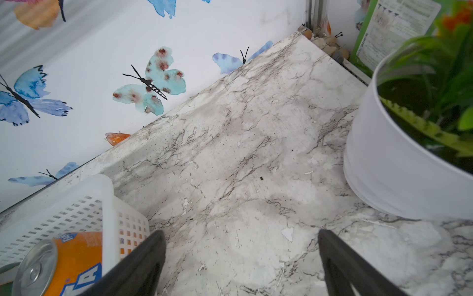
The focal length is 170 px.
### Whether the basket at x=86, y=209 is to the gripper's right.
no

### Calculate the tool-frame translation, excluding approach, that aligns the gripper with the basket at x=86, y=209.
8.4 inches left, 3.4 inches down

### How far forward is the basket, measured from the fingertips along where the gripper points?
about 4.2 inches

